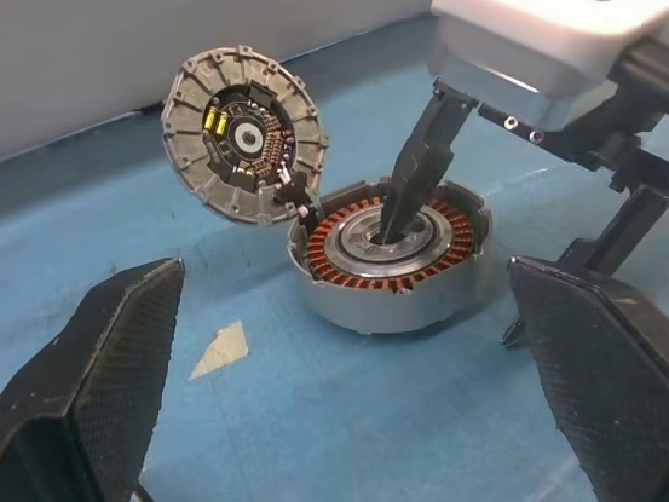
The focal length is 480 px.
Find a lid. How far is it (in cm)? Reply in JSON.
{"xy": [240, 119], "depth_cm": 24.4}
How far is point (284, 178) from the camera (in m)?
0.25
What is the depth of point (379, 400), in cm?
18.1
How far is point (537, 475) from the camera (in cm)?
14.5
